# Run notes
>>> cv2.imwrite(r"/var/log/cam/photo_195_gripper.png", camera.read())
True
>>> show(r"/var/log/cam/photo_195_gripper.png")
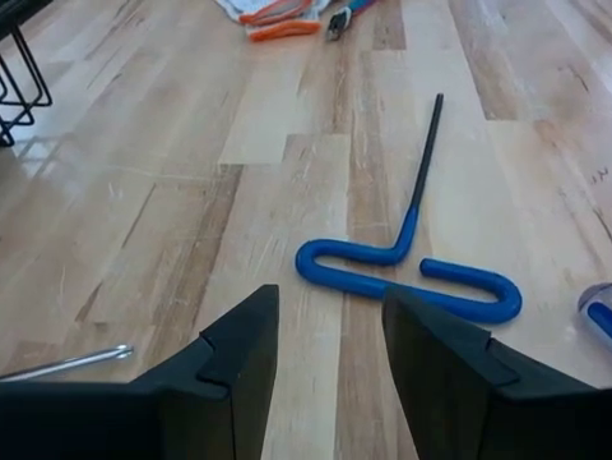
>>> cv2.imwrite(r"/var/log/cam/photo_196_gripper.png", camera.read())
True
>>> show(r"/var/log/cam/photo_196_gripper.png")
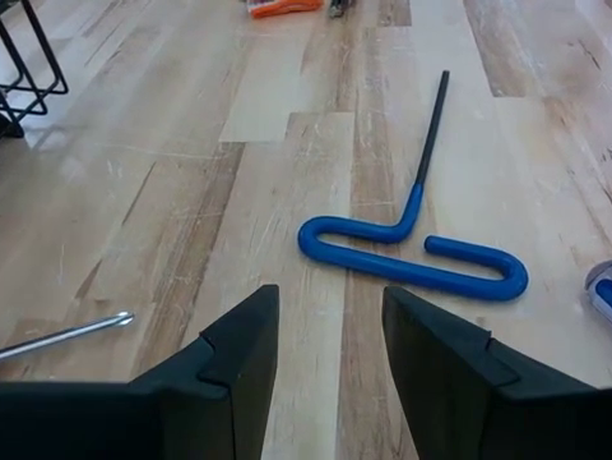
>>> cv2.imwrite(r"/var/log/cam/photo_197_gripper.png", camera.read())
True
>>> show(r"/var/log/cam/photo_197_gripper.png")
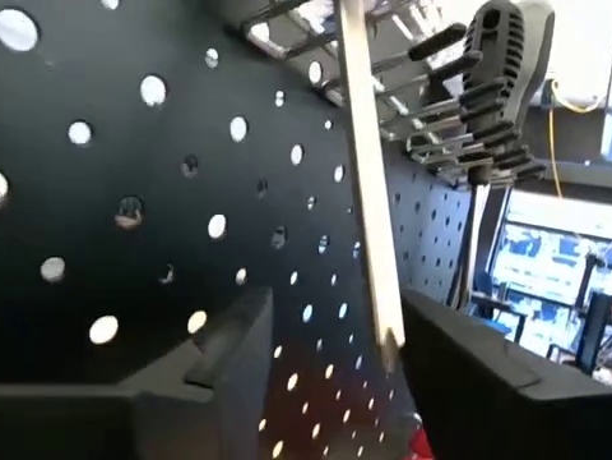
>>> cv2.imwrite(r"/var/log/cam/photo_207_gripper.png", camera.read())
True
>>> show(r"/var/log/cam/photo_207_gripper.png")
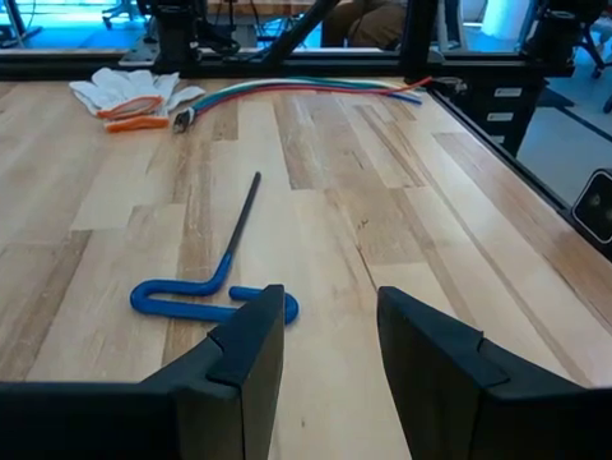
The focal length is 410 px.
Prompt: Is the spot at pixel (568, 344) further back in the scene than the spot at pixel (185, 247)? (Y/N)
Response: N

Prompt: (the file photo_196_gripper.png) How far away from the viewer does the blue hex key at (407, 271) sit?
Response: About 18.6 centimetres

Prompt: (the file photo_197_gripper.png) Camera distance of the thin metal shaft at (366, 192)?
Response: About 9.2 centimetres

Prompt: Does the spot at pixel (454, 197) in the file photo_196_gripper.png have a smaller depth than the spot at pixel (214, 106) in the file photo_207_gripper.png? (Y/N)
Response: Y

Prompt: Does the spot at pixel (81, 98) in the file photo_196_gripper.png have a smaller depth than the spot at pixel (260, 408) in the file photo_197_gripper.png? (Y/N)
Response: N

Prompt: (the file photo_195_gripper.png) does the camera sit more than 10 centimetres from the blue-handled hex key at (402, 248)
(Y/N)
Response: Y

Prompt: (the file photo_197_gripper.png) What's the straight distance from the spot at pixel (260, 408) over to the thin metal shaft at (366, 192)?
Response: About 5.3 centimetres

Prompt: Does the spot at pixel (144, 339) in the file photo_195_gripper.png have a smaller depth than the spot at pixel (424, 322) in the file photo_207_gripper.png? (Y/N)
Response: N

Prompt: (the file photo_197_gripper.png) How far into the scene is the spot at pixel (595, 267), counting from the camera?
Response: About 303.0 centimetres

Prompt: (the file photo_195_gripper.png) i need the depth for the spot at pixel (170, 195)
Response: About 25.7 centimetres

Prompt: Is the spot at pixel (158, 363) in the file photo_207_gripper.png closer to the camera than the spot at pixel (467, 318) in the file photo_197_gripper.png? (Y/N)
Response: N

